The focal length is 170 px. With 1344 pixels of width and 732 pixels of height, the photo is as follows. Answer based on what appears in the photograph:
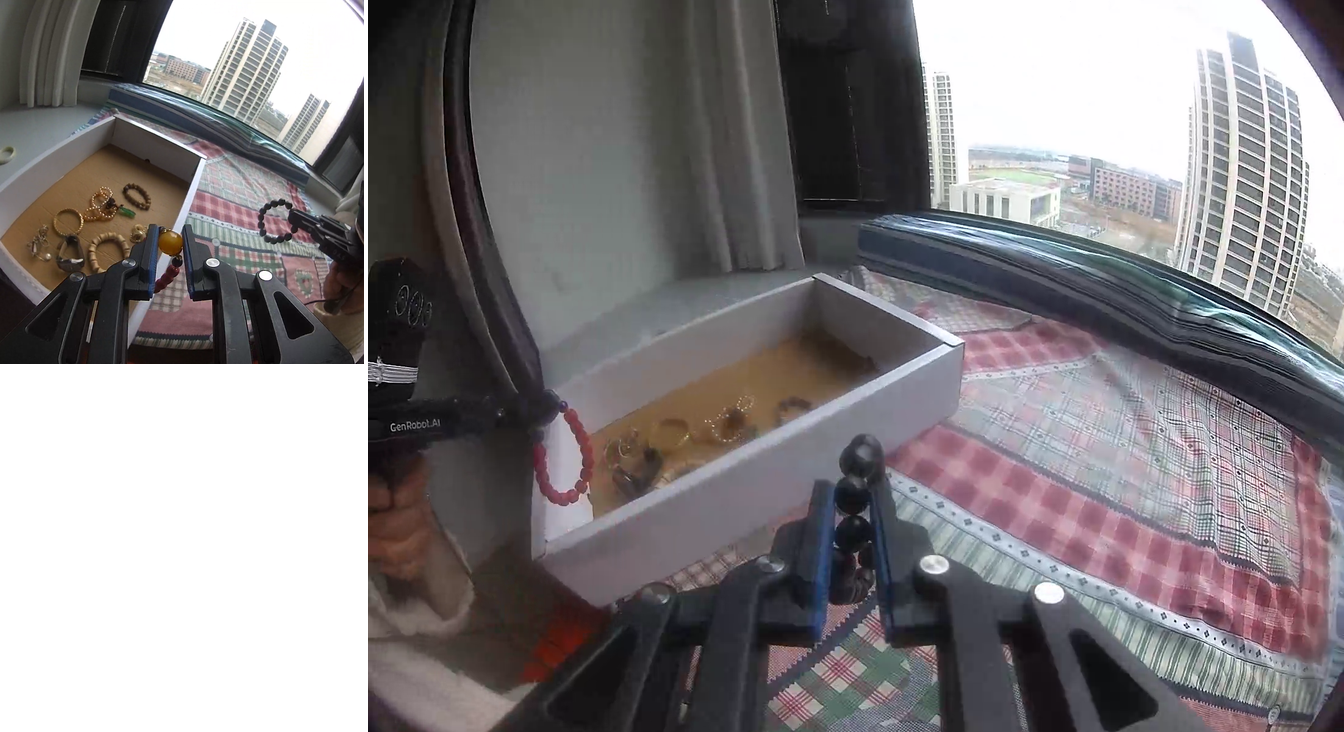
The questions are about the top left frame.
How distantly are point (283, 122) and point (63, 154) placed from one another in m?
1.06

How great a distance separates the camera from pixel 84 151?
403mm

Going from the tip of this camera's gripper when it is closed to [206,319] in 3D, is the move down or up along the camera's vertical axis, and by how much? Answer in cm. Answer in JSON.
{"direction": "down", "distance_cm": 22.6}

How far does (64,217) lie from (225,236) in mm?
392

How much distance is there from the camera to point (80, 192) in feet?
1.15

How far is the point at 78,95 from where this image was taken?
668 mm

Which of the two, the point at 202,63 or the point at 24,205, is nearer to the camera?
the point at 24,205

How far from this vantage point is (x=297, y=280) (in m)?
0.39

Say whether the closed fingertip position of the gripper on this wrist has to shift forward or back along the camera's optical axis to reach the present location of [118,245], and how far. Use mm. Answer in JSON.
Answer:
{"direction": "forward", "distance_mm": 175}

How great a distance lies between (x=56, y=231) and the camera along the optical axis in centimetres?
26.4

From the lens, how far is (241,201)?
570mm

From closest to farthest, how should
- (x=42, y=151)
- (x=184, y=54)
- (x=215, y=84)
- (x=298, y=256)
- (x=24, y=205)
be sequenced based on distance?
(x=24, y=205)
(x=42, y=151)
(x=298, y=256)
(x=184, y=54)
(x=215, y=84)

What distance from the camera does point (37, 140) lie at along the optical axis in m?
0.41

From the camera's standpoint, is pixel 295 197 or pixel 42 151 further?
pixel 295 197

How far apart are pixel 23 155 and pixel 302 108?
4.353 ft

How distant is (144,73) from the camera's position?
2.420 ft

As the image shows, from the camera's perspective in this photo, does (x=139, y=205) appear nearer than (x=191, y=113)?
Yes

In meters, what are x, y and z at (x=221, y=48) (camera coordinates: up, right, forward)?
(0.659, 0.209, 0.652)

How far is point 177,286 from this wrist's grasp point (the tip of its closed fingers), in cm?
23.2

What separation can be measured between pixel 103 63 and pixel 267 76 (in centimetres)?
87.1

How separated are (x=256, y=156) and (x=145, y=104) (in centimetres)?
59.1

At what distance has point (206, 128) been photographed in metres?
0.76

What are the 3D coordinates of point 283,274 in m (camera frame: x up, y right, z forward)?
(-0.269, 0.308, 0.396)

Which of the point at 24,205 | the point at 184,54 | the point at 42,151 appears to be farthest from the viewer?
the point at 184,54

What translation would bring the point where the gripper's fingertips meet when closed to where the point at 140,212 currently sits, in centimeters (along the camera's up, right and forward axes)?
(-3.4, -8.4, 25.6)

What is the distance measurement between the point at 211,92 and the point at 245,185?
0.50 metres

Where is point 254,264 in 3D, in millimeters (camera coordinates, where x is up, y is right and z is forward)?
(-219, 199, 397)
